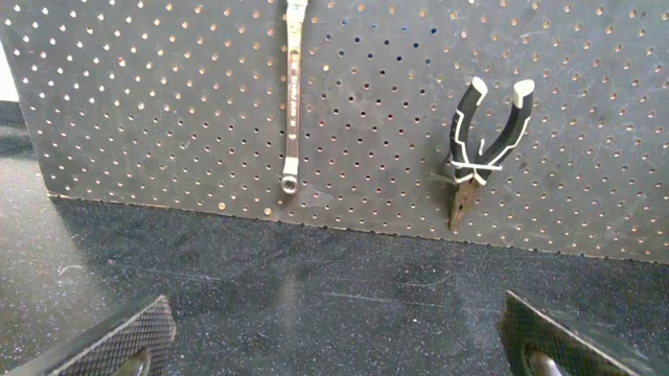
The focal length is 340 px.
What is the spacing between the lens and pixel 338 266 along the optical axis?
33.4cm

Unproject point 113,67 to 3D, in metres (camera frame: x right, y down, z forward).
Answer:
(-0.208, -0.118, 0.326)

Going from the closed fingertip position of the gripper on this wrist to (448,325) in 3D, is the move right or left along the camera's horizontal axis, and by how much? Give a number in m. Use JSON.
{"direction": "right", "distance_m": 0.102}

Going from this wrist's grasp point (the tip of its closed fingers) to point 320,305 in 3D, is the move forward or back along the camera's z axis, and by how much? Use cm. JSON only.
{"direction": "forward", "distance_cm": 19.6}

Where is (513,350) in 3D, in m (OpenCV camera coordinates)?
(0.047, 0.041, 0.085)

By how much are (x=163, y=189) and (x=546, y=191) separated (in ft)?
1.347

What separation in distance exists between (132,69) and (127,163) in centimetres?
10.4

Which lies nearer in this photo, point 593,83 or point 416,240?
point 593,83

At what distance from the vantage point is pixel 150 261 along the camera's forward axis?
32.0cm

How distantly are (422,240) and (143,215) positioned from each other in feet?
1.036

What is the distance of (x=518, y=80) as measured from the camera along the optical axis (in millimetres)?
298

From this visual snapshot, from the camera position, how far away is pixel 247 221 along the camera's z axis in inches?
15.22

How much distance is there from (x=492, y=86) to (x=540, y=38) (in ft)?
0.165

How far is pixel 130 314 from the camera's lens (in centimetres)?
8.4

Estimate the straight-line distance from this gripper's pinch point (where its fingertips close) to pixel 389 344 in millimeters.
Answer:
194

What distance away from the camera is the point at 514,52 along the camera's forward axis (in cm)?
28.9

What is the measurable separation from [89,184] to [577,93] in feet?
1.677

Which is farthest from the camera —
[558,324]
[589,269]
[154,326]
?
[589,269]

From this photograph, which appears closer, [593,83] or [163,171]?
[593,83]

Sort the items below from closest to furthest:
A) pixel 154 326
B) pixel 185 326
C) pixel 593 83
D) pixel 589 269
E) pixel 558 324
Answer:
pixel 558 324
pixel 154 326
pixel 185 326
pixel 593 83
pixel 589 269

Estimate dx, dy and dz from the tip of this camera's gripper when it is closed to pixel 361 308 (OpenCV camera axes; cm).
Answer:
(2.9, 6.8, 19.6)

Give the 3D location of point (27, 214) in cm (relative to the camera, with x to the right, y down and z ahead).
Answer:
(-32.6, 2.8, 36.5)

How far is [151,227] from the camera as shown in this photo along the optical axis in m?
0.363

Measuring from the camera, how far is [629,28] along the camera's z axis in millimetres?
272

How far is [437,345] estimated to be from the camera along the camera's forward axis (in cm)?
26.6

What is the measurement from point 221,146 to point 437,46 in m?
0.230
